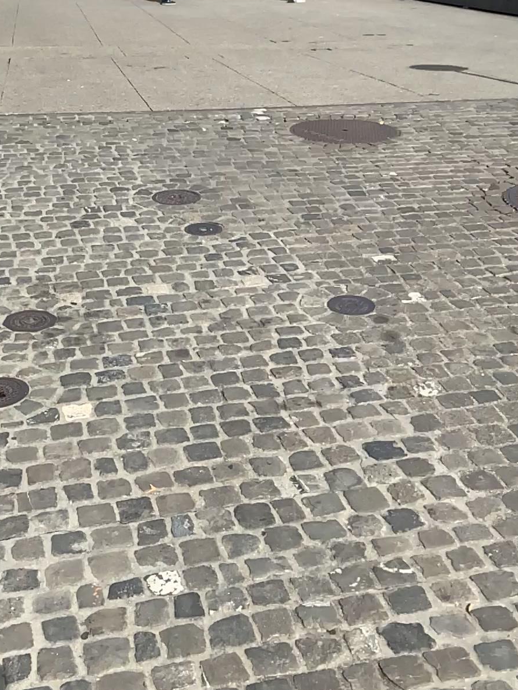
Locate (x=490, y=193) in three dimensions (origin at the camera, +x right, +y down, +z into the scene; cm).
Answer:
(120, -79, 488)

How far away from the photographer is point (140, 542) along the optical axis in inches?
90.7

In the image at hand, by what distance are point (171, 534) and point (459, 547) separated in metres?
0.72

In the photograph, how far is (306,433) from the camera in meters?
2.76

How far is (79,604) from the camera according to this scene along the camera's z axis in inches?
82.8

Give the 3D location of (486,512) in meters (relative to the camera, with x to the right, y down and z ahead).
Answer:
(0.59, 0.44, 2.44)

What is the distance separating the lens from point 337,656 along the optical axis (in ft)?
6.51

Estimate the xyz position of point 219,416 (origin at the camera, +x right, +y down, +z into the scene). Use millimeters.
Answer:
(-121, 218, 2841)

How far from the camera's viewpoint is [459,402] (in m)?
2.94

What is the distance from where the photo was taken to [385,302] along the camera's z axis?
3.61 m

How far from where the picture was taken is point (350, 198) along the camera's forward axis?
15.6 ft

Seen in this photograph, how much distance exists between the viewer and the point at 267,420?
9.27 ft

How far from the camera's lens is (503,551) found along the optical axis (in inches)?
90.2

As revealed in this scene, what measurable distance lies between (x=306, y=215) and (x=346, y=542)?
2454mm
